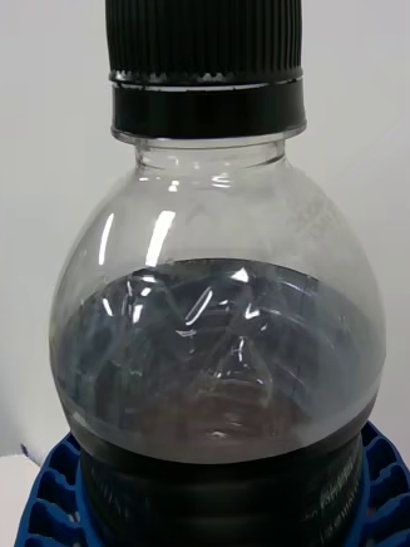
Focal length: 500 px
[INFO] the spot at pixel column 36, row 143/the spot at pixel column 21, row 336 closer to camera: spot at pixel column 36, row 143
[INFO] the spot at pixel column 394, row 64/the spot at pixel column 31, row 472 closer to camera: spot at pixel column 394, row 64
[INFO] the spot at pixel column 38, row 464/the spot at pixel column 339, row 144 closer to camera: spot at pixel column 339, row 144
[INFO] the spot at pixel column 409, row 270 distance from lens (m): 0.290
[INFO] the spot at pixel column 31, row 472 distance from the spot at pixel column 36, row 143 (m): 0.552
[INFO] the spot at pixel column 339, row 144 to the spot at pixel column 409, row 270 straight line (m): 0.088
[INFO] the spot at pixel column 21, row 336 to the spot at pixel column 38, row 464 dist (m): 0.262
